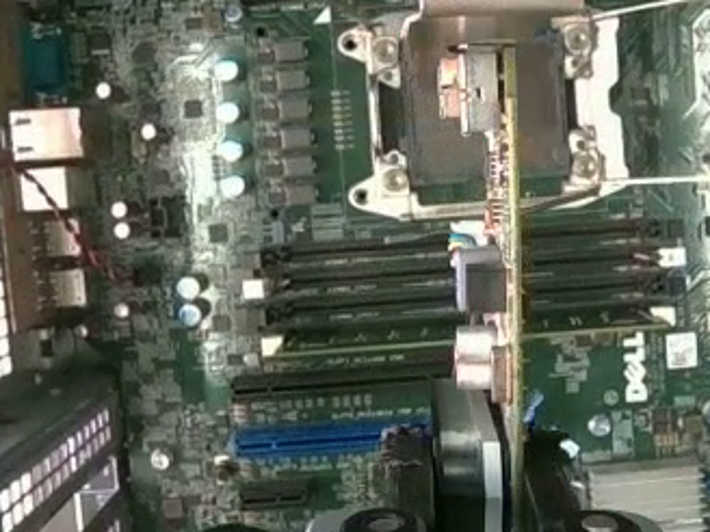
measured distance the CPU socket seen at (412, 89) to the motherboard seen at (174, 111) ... 9 cm
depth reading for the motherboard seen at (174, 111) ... 31 cm
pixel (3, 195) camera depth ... 29 cm
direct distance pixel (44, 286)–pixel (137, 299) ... 3 cm
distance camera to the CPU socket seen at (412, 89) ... 31 cm
